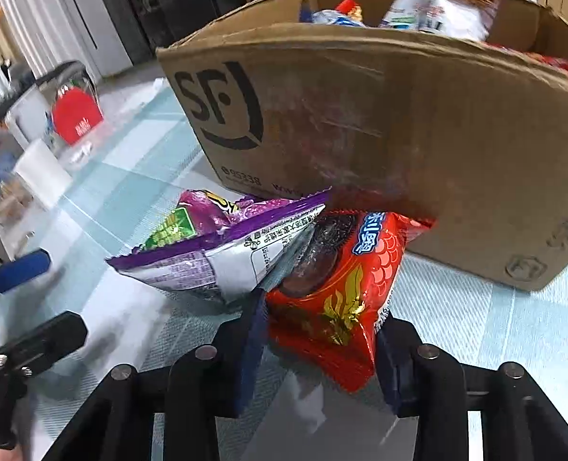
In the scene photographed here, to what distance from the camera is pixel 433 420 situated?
0.049 meters

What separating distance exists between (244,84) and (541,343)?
0.574 feet

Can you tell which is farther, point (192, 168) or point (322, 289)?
point (192, 168)

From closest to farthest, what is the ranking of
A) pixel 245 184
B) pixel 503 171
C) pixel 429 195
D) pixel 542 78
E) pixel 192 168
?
pixel 542 78, pixel 503 171, pixel 429 195, pixel 245 184, pixel 192 168

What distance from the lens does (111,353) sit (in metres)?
0.148

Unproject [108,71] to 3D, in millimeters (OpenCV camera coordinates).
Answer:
(-1993, -1715, 2439)

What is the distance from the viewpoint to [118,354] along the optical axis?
0.480ft

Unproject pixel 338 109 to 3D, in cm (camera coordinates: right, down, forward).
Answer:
(1.7, -4.0, 9.0)

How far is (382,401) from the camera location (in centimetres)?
10.2

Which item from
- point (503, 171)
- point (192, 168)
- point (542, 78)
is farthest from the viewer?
point (192, 168)

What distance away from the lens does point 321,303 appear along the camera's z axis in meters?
0.094

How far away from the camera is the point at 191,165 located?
0.231 metres

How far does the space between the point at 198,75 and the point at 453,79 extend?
0.340 feet

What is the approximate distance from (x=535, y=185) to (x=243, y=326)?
4.09 inches

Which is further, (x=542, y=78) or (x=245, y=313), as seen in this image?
(x=245, y=313)

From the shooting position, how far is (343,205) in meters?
0.131

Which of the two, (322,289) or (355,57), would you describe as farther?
(322,289)

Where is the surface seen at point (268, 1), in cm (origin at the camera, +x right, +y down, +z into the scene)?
(-1.5, -15.0, 14.8)

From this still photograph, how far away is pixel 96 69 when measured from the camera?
241.6 cm

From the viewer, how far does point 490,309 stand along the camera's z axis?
0.108 meters

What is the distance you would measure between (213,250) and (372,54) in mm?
78

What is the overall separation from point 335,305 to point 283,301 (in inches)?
0.84

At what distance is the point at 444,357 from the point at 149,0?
266.7 cm
